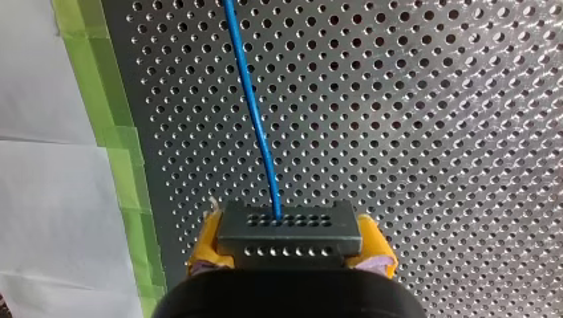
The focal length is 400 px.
- Find the depth of the surface at 311,81. Answer in mm. Spell it out.
- Three hundred eighty-three millimetres.
- Find the depth of the surface at 464,138. Answer in mm. Spell it out.
- Three hundred ninety millimetres.
- Find the depth of the surface at 542,73. Answer in mm. Spell it out.
- Three hundred fifty-two millimetres.
- Find the depth of the surface at 417,202. Answer in mm. Spell it out.
- Four hundred thirty-four millimetres.
- Find the depth of the surface at 461,137. Answer in mm. Spell it out.
- Three hundred ninety millimetres.
- Find the depth of the surface at 93,92. Answer in mm. Spell it out.
- Four hundred twenty millimetres.
- For this image, determine the depth of the surface at 132,72. Answer in mm. Spell it out.
- Four hundred three millimetres.
